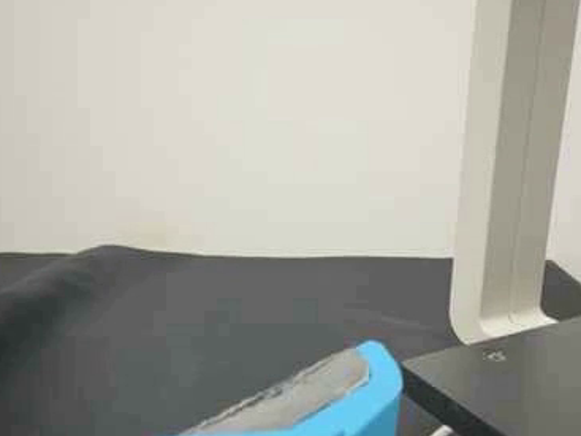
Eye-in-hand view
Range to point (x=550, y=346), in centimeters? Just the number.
26.9

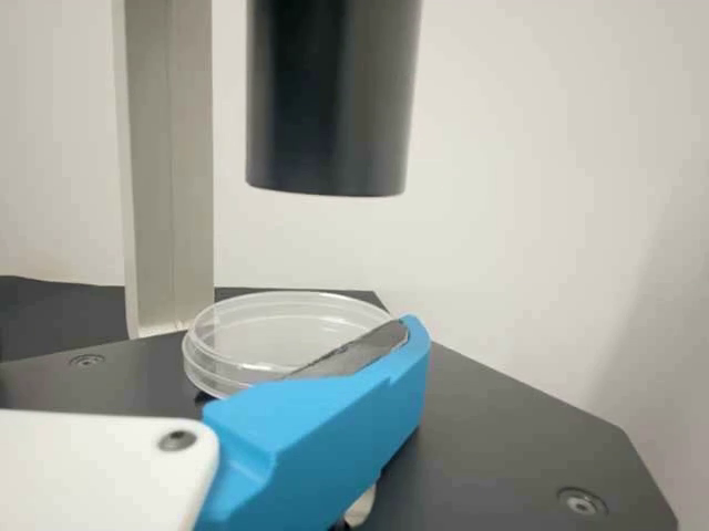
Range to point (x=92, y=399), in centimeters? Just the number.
15.3

